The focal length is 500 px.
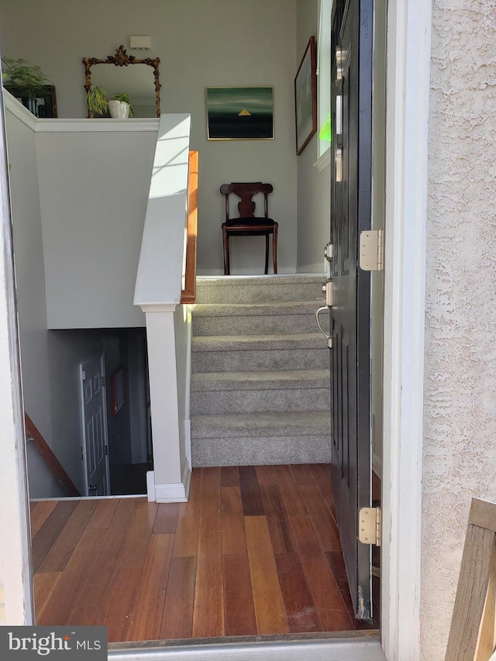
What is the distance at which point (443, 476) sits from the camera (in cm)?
124

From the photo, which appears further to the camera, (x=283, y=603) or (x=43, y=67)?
(x=43, y=67)

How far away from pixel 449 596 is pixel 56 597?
1.23 meters

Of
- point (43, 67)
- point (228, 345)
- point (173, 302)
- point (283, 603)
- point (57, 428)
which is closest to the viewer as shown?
point (283, 603)

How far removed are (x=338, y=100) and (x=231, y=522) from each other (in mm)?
1710

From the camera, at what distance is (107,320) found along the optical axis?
3770mm

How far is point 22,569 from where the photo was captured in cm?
121

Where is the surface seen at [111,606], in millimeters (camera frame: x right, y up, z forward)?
(-433, -878, 1599)

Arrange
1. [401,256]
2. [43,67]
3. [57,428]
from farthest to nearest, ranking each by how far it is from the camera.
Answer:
1. [43,67]
2. [57,428]
3. [401,256]

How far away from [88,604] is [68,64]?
5.50 meters

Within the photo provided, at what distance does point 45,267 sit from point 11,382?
8.91 feet

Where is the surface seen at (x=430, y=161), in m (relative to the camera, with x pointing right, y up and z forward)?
(0.43, 0.40, 1.18)

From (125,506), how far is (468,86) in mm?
2097

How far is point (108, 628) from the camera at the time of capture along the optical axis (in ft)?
4.85

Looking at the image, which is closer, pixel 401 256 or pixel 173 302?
pixel 401 256

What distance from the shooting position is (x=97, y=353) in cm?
519

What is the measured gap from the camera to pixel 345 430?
173cm

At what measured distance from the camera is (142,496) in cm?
241

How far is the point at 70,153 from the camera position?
11.7 ft

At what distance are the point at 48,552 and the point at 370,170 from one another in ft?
5.92

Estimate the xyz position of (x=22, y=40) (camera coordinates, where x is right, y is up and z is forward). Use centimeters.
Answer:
(-242, 310, 538)

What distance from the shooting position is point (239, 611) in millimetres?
1552

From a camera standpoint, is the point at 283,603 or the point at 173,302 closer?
the point at 283,603
